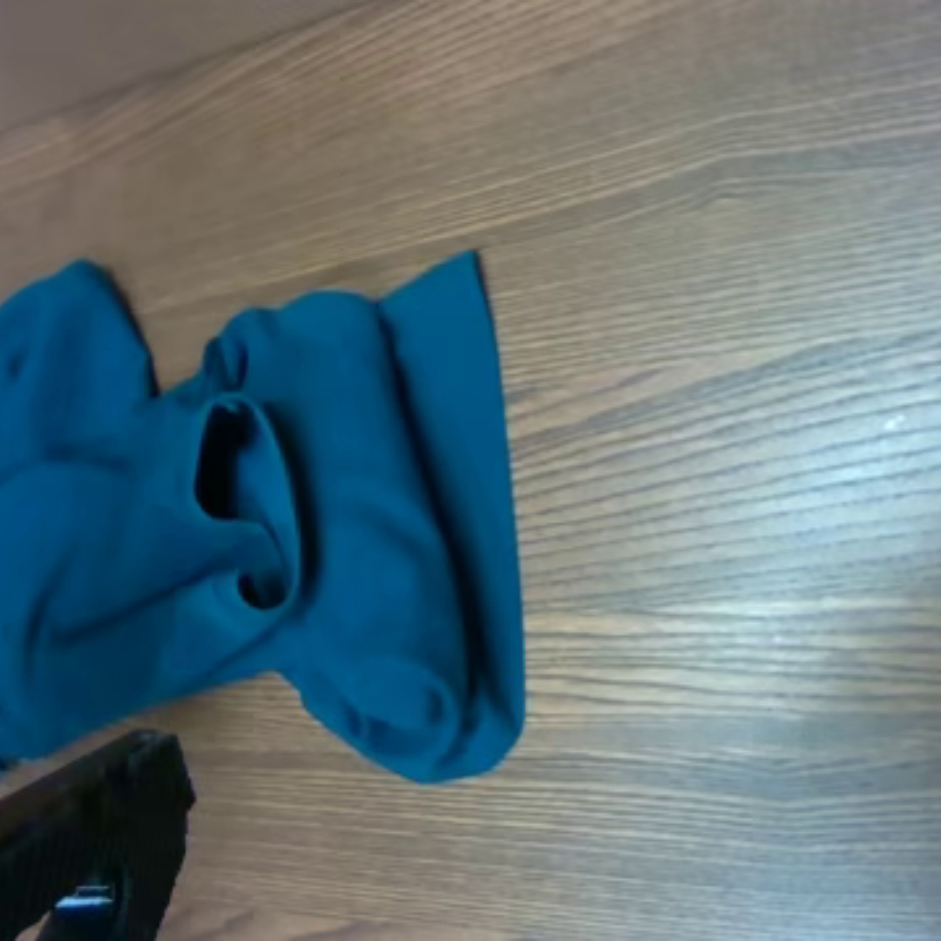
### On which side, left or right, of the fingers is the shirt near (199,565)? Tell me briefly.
Left.

